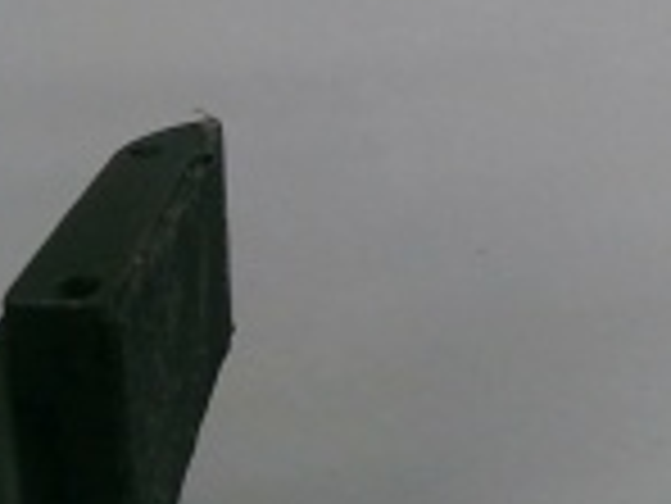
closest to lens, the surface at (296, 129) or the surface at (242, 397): The surface at (242, 397)
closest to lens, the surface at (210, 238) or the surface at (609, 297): The surface at (210, 238)
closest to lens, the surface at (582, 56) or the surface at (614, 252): The surface at (614, 252)
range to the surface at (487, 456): 6 inches
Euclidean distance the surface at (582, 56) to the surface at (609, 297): 2 inches
